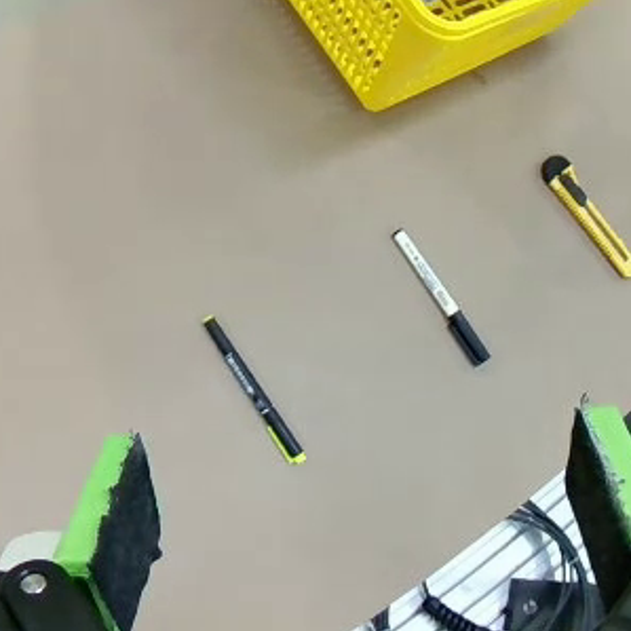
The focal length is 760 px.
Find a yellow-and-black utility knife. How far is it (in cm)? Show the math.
Pixel: (591, 216)
Edges: (548, 159), (629, 278)
Size in pixels = √((629 - 548)² + (278 - 159)²) = 144 px
Physical size ≈ 14.4 cm
Depth = focal length · physical size / size in pixels = 760 · 14.4 / 144 = 76.0 cm
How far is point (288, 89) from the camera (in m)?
0.700
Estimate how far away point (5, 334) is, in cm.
55.2
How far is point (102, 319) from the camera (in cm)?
57.6
